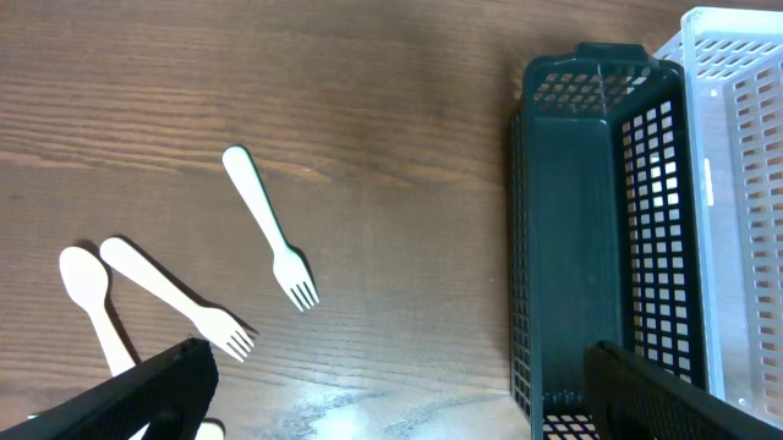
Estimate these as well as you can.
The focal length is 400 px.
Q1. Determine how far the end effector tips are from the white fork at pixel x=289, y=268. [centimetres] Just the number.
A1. 26.6

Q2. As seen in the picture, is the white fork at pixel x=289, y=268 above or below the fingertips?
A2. above

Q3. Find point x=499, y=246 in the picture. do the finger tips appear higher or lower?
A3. lower

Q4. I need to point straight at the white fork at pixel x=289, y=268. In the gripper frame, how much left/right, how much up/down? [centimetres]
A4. 9.1 to the left and 11.7 down

